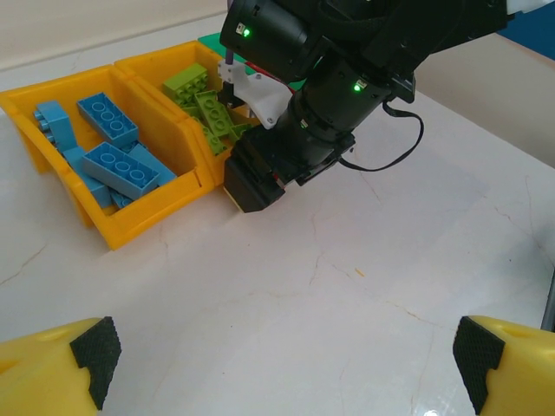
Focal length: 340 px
Which is at a greater distance from the camera, the spot at (382, 20) or the spot at (448, 307)? Reply in plain English. -> I think the spot at (448, 307).
what is distance of the spot at (526, 32) to the camera
Reply in plain English. -> It's 54.7 centimeters away.
Estimate the real-world distance between the spot at (382, 20) and the spot at (448, 307). Reply in plain English. -> roughly 29.7 centimeters
Is the spot at (41, 352) less than 10 centimeters from the camera? Yes or no? -> yes
How far is the spot at (347, 367) from where the picture was taken? Reply in plain English. -> The camera is 30.1 centimeters from the spot at (347, 367).
How far away does the spot at (488, 53) sit from the point where this was shot? Reply in plain English. -> Maybe 59.1 centimeters.
So how far away from us is the spot at (44, 50) in this picture? Reply in plain English. -> It's 50.2 centimeters away.
How far is the spot at (44, 50) located from the spot at (526, 32)? Reply in plain English. -> My estimate is 75.3 centimeters.
